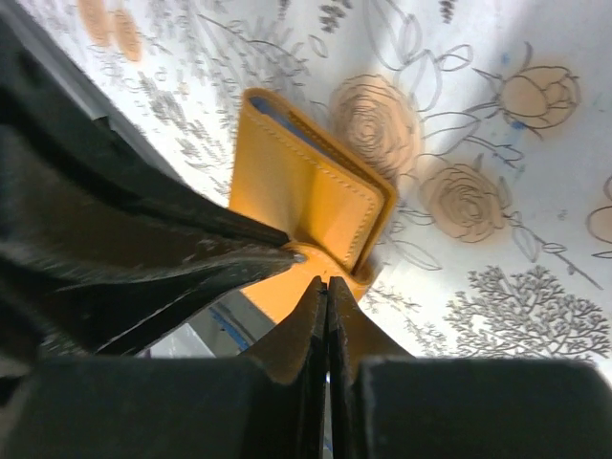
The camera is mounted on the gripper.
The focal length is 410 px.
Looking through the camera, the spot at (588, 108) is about 9.6cm away.
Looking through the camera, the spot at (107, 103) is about 30.3cm away.
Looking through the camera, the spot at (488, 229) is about 12.9cm away.
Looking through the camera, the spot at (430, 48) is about 11.9cm away.
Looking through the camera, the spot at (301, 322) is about 10.1cm away.
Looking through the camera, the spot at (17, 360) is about 8.7cm away.
